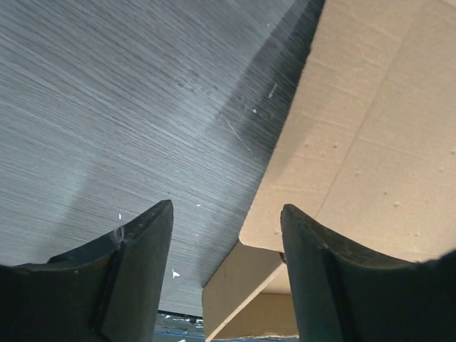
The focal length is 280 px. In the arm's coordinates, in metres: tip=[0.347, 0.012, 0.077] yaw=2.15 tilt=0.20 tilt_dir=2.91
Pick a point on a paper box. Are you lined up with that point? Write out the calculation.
Paper box: pixel (363, 158)
Where the gripper would land: (211, 135)
Gap right in the image ≈ 0.097 m
Gap up in the image ≈ -0.002 m
Image right, in the arm's axes = (cos(yaw), sin(yaw)) = (cos(2.15), sin(2.15)) = (-0.547, 0.837)
Image up, in the arm's axes = (-sin(yaw), cos(yaw)) = (-0.837, -0.547)
Move = gap right × image right + gap up × image up = 0.097 × (-0.547, 0.837) + (-0.002) × (-0.837, -0.547) = (-0.051, 0.082) m
New position = tip + move = (0.347, 0.012) + (-0.051, 0.082) = (0.296, 0.094) m
Distance to move = √((-0.051)² + 0.082²) = 0.097 m
Lined up (within 0.02 m)? 0.097 ≥ 0.02, so no
